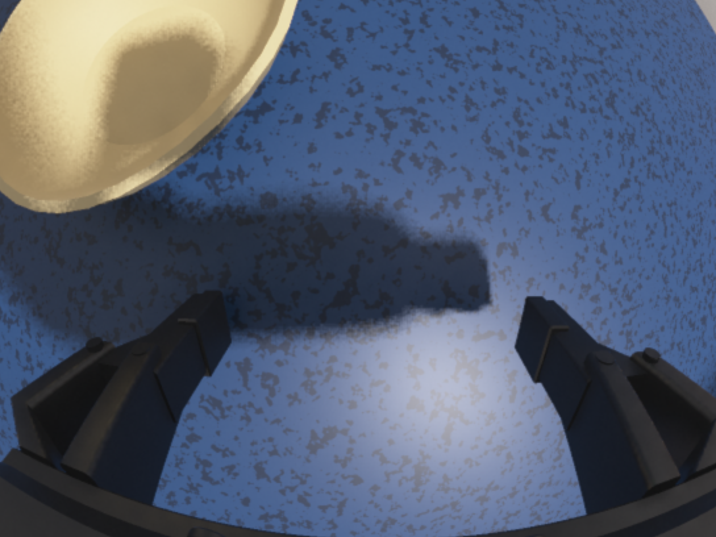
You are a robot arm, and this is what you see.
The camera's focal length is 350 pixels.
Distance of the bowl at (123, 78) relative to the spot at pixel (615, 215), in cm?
20.3 centimeters
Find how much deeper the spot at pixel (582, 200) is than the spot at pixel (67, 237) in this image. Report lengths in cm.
2.2 centimeters
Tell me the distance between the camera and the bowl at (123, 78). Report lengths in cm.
9.5 centimeters
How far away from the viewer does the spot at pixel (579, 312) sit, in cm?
12.3 centimeters
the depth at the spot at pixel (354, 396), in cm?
11.3 centimeters
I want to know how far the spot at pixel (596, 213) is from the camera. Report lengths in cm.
12.3 centimeters
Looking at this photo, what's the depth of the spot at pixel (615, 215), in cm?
12.4 centimeters
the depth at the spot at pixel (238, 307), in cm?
10.8 centimeters
